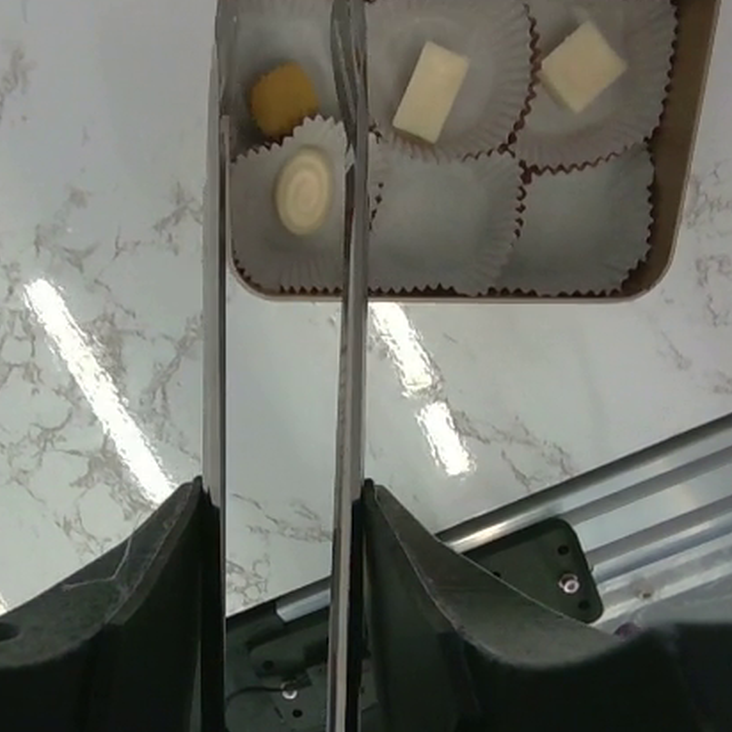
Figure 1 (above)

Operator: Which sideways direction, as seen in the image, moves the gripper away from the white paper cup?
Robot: left
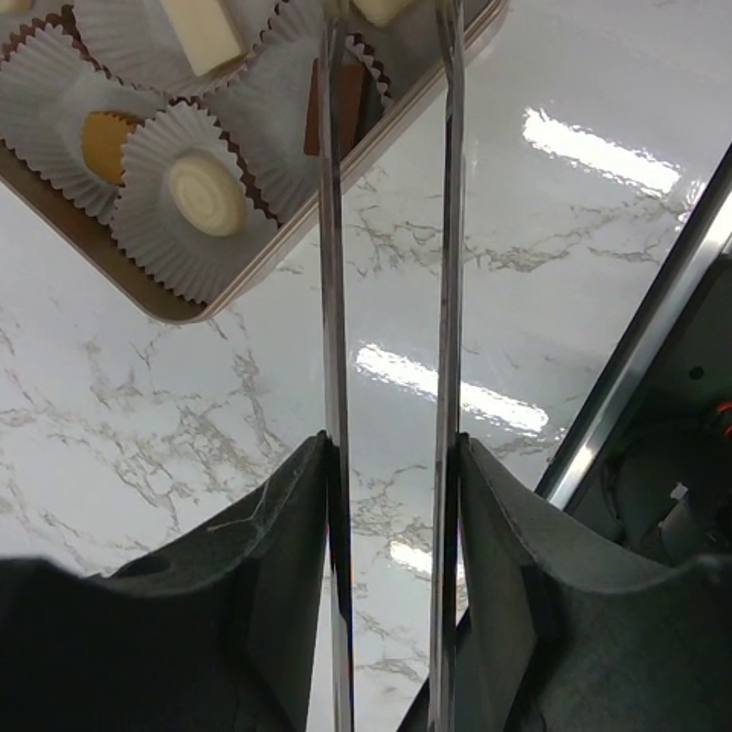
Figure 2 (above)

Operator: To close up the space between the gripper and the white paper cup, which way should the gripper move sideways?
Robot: left
